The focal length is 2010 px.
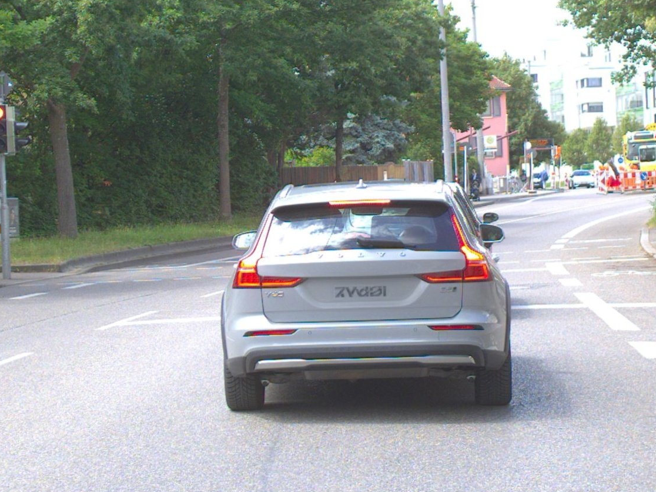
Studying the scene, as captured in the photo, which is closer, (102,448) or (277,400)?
(102,448)

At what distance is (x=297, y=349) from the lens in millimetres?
12241

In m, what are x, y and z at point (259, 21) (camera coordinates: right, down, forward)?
(-1.82, -5.94, 53.56)

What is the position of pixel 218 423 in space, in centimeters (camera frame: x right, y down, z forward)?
(-70, 113, 1286)

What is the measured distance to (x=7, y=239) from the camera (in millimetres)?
46688

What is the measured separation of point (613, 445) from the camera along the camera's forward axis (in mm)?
11446

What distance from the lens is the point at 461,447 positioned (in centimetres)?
1142

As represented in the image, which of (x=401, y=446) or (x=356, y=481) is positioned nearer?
(x=356, y=481)

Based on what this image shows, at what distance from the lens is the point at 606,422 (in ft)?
41.2

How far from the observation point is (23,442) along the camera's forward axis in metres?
12.3

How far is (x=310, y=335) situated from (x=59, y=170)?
43077 millimetres

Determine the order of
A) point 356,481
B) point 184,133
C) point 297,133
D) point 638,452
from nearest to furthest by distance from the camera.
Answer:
1. point 356,481
2. point 638,452
3. point 184,133
4. point 297,133

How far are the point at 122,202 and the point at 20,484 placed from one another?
48227 mm

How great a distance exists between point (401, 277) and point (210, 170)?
51.9m

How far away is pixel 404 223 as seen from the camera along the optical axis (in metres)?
14.0

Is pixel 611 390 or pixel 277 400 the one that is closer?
pixel 277 400

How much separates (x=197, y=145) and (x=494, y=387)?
167ft

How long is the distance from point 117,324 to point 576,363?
8.28 m

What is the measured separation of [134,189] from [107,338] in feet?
125

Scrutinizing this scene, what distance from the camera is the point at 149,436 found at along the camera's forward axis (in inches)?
486

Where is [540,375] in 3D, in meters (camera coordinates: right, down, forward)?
(1.61, 0.97, 15.29)

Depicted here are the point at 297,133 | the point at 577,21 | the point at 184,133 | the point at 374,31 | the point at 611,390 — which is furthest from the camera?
the point at 297,133

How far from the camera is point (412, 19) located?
64.9 meters
